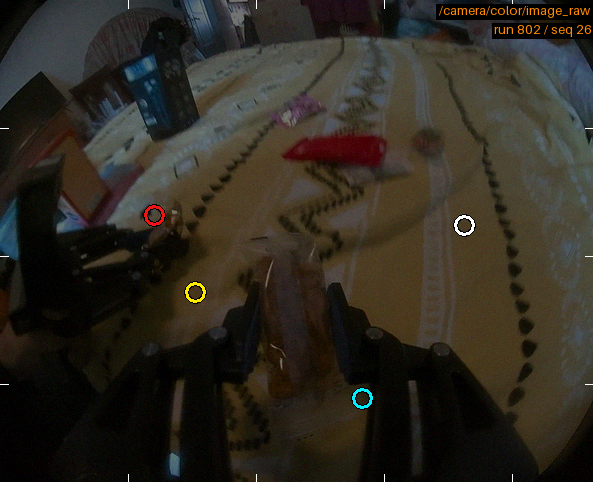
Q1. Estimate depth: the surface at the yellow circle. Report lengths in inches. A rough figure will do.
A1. 7 inches

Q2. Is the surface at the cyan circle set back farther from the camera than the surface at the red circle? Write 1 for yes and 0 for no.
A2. 0

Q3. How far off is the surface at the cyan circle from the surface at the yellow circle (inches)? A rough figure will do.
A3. 6 inches

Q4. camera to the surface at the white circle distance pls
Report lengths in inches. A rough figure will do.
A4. 6 inches

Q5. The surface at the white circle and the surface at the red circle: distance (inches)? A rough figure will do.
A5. 13 inches

